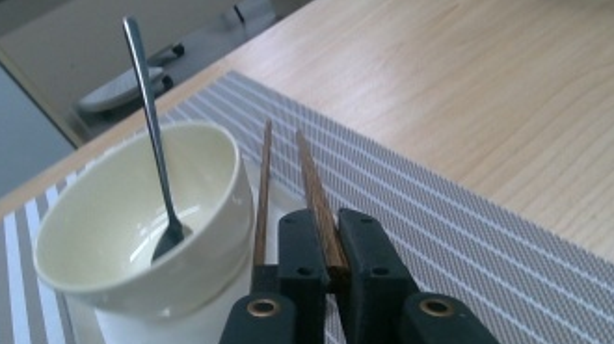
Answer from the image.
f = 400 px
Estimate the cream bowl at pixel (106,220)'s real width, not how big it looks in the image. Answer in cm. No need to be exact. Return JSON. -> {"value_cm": 11}
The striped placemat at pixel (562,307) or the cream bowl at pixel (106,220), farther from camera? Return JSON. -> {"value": "cream bowl"}
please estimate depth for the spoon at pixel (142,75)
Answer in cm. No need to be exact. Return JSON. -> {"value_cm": 25}
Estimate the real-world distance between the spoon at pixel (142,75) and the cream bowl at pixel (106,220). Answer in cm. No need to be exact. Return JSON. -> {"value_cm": 9}
